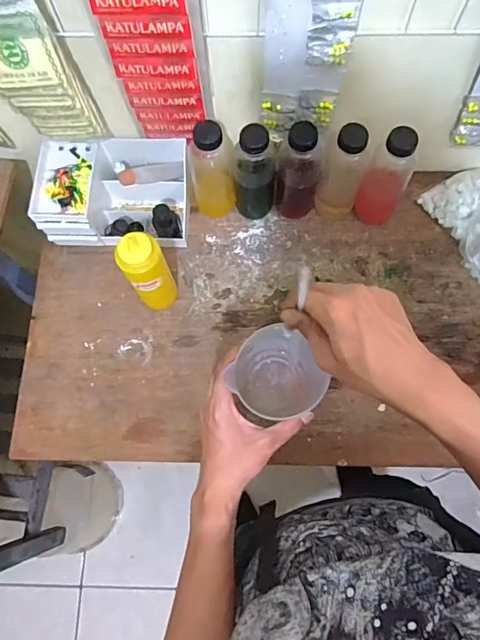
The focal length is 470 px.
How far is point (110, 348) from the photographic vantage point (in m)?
0.759

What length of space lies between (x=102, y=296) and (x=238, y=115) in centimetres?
36.0

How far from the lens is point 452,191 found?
0.782m

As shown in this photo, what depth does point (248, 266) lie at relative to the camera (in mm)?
791

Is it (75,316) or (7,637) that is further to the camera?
(7,637)

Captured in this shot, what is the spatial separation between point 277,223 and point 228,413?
0.413 meters

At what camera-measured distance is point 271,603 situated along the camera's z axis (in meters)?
0.349

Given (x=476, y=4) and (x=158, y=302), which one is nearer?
(x=476, y=4)

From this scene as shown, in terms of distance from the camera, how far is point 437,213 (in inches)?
30.88

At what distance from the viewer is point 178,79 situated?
59.4 centimetres

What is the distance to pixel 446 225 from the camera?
787 mm

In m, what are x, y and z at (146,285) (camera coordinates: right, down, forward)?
(-0.131, -0.049, 0.663)

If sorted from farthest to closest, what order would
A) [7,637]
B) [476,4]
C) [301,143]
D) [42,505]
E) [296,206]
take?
[7,637] > [42,505] > [296,206] > [301,143] > [476,4]

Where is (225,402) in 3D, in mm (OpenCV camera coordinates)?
(-15, 87, 504)

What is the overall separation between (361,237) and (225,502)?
0.510m

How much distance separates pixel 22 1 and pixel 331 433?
2.178ft

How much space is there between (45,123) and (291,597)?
665 mm

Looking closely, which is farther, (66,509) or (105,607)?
(105,607)

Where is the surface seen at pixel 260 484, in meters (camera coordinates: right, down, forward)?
(0.059, 0.457, 1.321)

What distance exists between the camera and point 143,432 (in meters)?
0.725

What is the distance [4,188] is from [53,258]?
0.131 metres

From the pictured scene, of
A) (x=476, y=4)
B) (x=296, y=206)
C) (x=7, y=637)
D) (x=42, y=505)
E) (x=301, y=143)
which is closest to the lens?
(x=476, y=4)

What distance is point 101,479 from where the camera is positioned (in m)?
1.396
